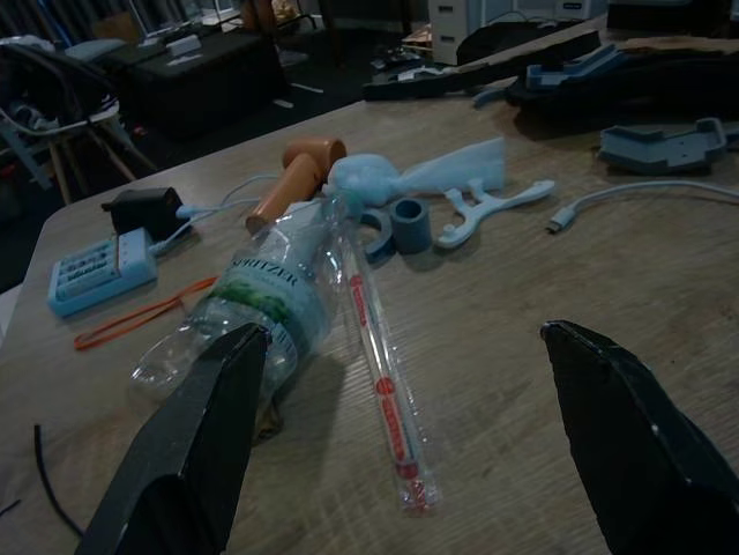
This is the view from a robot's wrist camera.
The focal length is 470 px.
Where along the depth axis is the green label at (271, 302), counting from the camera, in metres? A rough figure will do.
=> approx. 0.25 m
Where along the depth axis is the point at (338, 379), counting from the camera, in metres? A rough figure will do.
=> approx. 0.27 m
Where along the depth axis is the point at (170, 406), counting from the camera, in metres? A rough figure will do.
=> approx. 0.08 m
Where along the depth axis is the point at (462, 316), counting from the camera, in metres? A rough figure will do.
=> approx. 0.29 m
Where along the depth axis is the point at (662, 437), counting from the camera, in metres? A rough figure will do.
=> approx. 0.07 m
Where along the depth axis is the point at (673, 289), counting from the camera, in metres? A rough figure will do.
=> approx. 0.27 m
